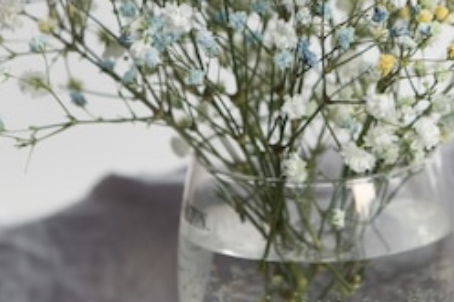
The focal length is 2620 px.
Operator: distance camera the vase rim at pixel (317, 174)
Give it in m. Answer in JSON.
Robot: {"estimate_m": 0.838}
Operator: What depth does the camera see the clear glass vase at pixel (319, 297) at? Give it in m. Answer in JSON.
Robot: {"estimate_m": 0.840}
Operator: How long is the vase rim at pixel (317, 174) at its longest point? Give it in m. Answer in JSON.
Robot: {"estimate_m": 0.077}
